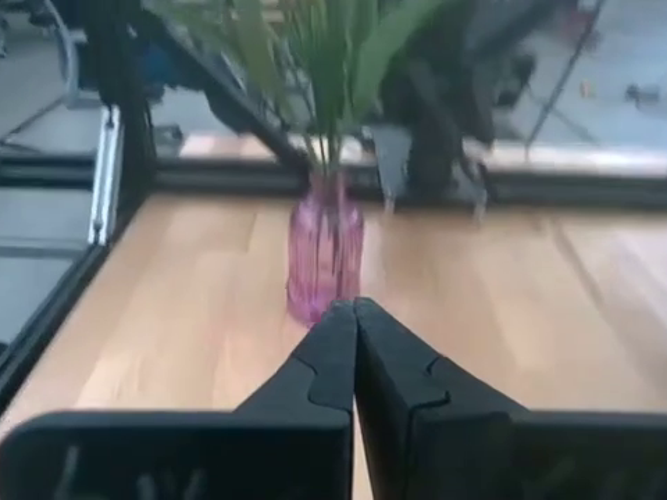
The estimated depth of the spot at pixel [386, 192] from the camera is 53.1 centimetres.
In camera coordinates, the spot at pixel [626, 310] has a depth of 42.0 centimetres.
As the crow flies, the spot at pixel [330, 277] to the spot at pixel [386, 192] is 21.0 centimetres.
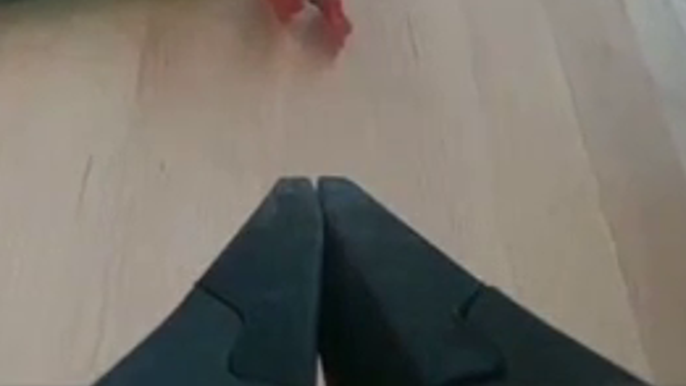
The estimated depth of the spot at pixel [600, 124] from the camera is 38.0 centimetres.
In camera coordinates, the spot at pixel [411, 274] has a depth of 8.0 centimetres.
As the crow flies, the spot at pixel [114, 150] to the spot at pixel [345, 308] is 20.3 centimetres.
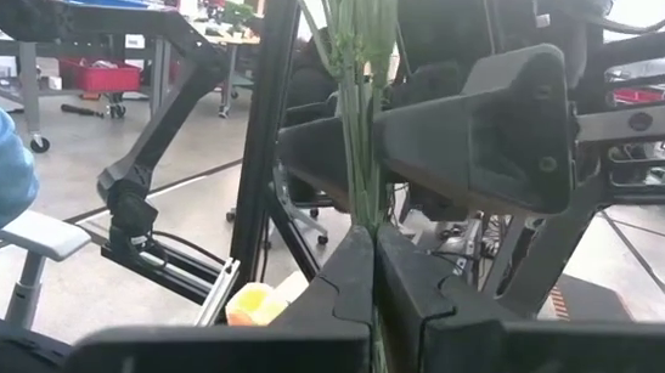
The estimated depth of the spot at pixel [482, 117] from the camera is 12.6 centimetres.
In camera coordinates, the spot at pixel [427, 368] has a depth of 6.0 centimetres.
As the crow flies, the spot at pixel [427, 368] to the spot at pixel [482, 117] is 8.9 centimetres.
